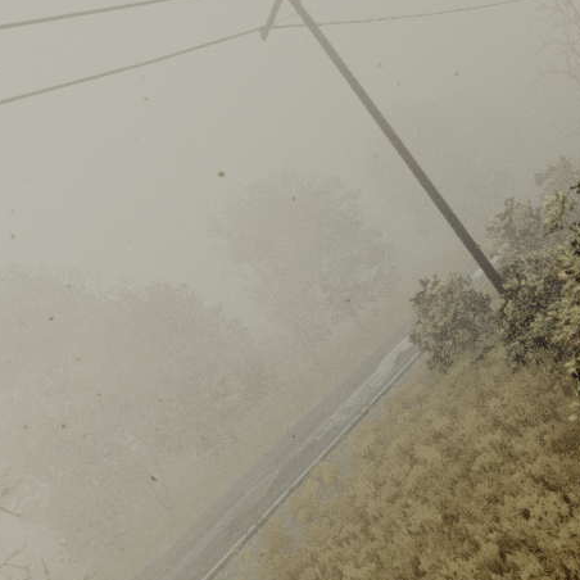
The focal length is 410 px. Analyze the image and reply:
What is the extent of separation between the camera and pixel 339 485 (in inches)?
473

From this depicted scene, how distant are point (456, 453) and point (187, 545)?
449 inches

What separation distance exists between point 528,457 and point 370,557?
360 cm

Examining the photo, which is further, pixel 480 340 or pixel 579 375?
pixel 480 340

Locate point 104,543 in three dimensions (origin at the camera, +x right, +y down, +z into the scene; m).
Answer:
(-9.87, 13.66, 22.87)

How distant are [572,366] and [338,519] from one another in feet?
22.6

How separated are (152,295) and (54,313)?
18.7ft

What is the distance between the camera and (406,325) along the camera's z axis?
25519mm

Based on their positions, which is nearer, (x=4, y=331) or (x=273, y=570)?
(x=273, y=570)

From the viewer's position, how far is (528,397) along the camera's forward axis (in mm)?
9317

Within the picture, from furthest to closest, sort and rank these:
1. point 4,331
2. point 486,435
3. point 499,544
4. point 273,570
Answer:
point 4,331 > point 273,570 > point 486,435 > point 499,544

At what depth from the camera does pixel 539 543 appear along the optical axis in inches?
205

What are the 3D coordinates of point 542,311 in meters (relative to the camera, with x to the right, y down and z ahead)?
(5.83, 0.49, 9.04)

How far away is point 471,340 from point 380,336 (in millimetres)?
15933

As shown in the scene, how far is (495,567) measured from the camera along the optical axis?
5.93 meters

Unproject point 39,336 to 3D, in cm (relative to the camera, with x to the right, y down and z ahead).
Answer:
(-1506, 285, 2608)

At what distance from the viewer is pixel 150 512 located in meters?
26.3

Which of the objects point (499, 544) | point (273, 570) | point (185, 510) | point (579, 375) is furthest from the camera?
point (185, 510)

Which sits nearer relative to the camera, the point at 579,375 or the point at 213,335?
the point at 579,375

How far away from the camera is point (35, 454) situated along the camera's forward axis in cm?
2279

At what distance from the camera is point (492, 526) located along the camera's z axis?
253 inches
